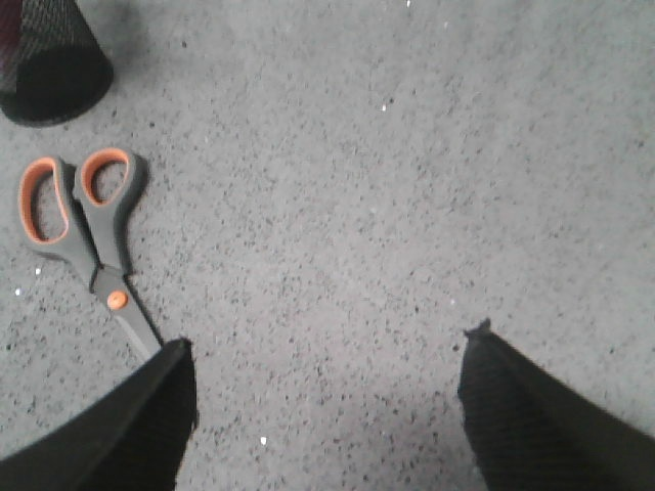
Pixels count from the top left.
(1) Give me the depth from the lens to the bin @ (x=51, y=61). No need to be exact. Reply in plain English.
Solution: Its depth is about 334 millimeters.
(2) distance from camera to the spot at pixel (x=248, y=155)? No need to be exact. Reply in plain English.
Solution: About 330 millimeters.
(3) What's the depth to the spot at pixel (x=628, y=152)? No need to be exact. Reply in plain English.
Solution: I'd estimate 308 millimeters.
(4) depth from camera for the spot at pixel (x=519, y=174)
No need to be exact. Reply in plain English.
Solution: Somewhere near 306 millimeters.
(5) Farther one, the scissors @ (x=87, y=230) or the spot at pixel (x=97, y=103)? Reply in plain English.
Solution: That's the spot at pixel (x=97, y=103).
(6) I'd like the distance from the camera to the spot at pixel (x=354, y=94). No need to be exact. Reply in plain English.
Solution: I'd estimate 354 millimeters.
